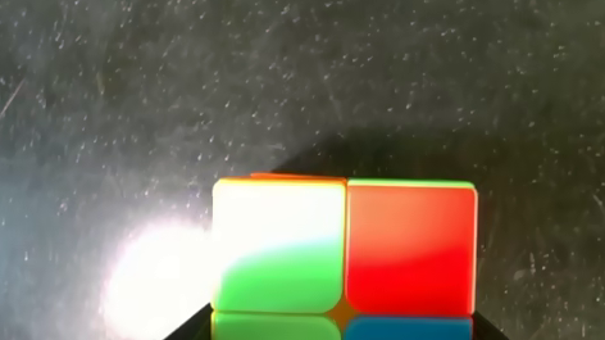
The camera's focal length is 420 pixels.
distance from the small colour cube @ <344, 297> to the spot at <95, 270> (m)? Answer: around 0.094m
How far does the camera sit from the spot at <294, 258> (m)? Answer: around 0.082m
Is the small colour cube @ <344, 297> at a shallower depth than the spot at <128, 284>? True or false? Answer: true
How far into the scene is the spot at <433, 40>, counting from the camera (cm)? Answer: around 12.5cm
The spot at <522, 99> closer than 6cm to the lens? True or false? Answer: false
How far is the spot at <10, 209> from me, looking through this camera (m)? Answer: around 0.141m
